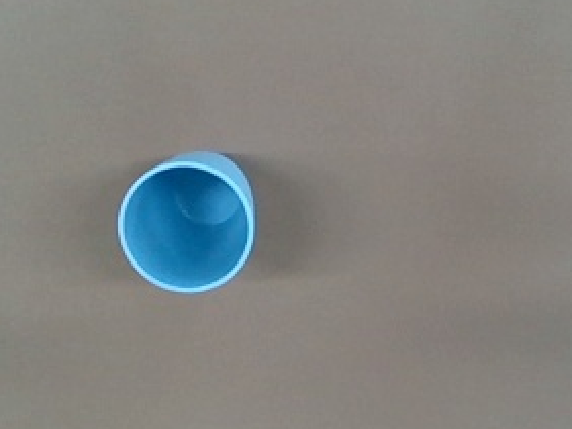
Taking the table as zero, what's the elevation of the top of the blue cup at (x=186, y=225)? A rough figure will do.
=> around 102 millimeters
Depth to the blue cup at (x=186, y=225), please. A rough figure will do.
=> around 547 millimeters
